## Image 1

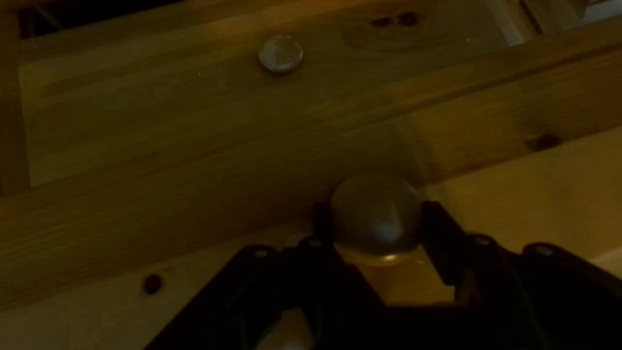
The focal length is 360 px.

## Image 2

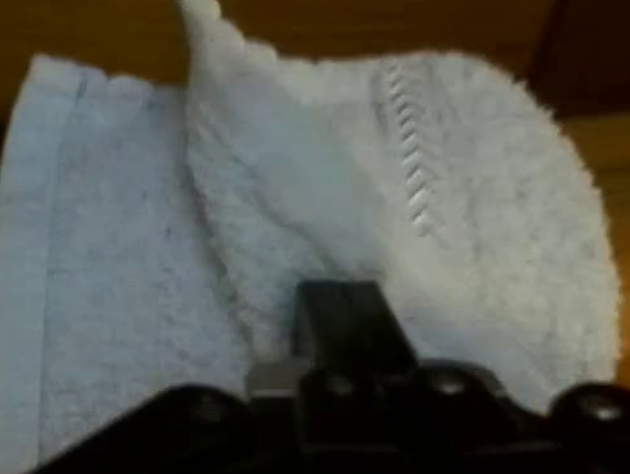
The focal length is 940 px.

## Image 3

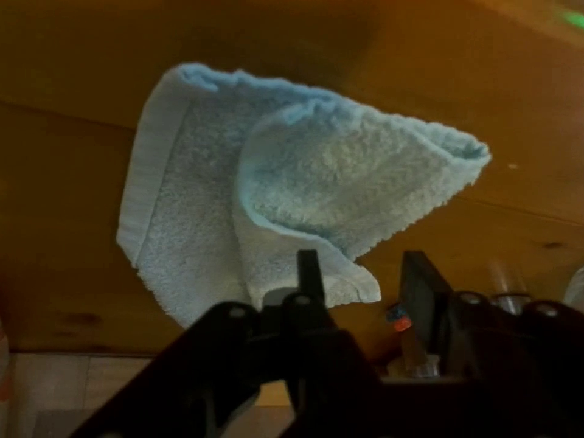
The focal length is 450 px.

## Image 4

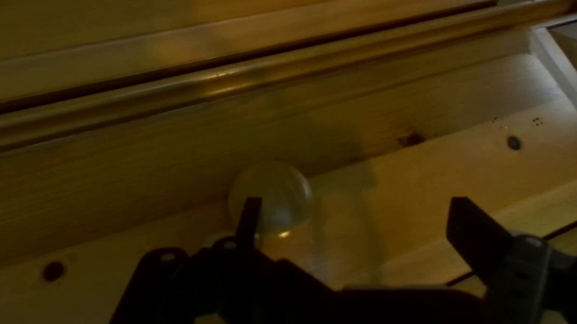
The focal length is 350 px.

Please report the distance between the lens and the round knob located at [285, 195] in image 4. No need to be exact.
19 centimeters.
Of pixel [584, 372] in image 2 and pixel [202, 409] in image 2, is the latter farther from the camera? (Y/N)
N.
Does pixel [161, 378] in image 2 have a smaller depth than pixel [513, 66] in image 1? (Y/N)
Y.
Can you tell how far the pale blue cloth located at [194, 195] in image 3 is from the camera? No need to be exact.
18 centimeters.
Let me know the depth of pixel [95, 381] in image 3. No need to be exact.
38 centimeters.
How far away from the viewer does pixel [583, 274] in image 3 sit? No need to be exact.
30 centimeters.
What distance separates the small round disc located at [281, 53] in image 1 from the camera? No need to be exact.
36 centimeters.
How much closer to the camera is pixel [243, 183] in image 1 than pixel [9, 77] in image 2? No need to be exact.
22 centimeters.
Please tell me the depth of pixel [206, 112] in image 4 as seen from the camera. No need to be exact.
22 centimeters.
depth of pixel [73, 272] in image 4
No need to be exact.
17 centimeters.
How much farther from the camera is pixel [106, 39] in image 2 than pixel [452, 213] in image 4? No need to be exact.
24 centimeters.
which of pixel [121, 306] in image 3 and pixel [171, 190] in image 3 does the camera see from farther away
Pixel [121, 306] in image 3.
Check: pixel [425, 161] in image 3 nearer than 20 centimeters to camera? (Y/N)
Y.
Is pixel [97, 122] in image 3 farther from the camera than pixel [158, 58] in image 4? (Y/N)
N.
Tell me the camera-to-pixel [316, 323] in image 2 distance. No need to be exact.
15 centimeters.
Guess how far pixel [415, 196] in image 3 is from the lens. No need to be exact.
17 centimeters.
